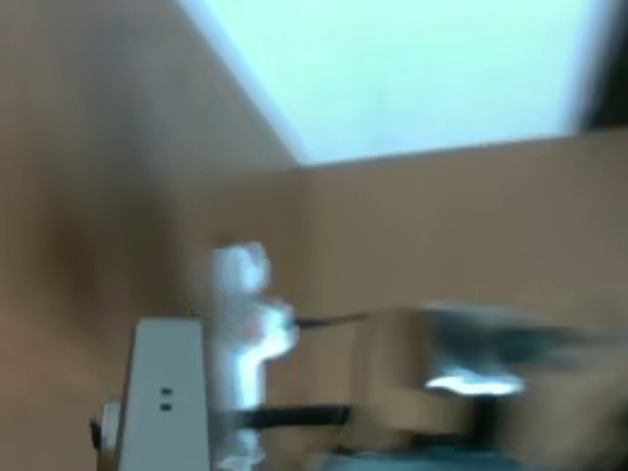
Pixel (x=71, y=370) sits 453 mm from the camera.
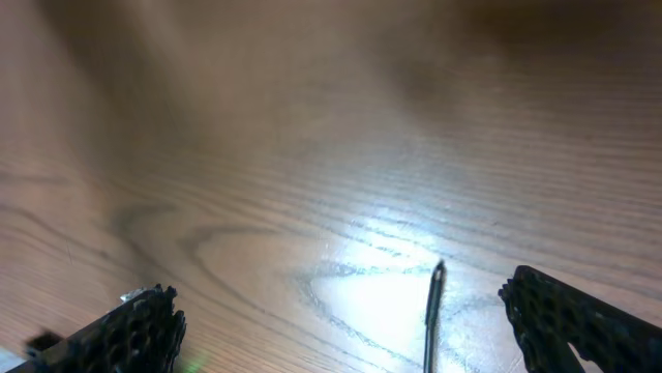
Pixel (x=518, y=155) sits 187 mm from the camera.
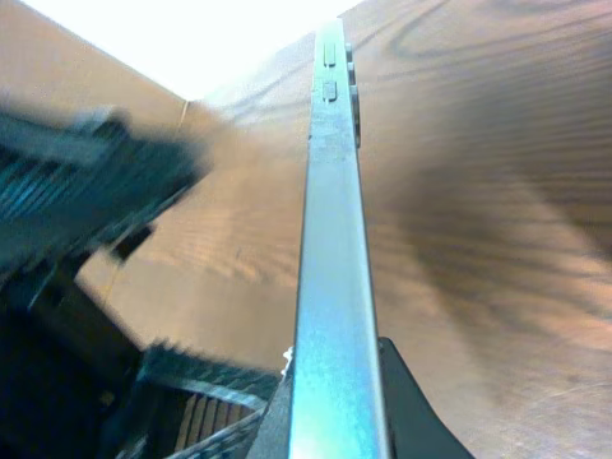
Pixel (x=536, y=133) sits 248 mm from the camera.
